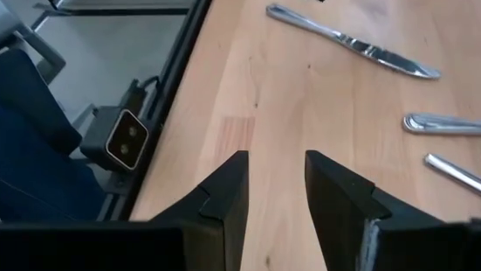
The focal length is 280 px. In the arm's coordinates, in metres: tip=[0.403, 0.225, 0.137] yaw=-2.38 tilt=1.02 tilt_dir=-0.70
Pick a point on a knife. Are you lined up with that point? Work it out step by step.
Knife: pixel (278, 12)
Where the gripper would land, going straight down: (296, 247)
Offset right in the picture: about 0.005 m, ignoring height (the point only appears left of the landing spot because of the viewpoint)
Offset up in the picture: about 0.277 m
Picture right, in the arm's axes = (cos(yaw), sin(yaw)) = (cos(-2.38), sin(-2.38)) = (-0.724, -0.690)
Picture up, in the arm's axes = (-sin(yaw), cos(yaw)) = (0.690, -0.724)
Move = offset right * picture right + offset up * picture up = 0.005 * (-0.724, -0.690) + 0.277 * (0.690, -0.724) = (0.188, -0.204) m
Goal = tip + move = (0.403, 0.225) + (0.188, -0.204) = (0.591, 0.021) m
Distance to move = sqrt(0.188^2 + (-0.204)^2) = 0.277 m
Lined up (within 0.02 m)? 0.277 >= 0.02, so no
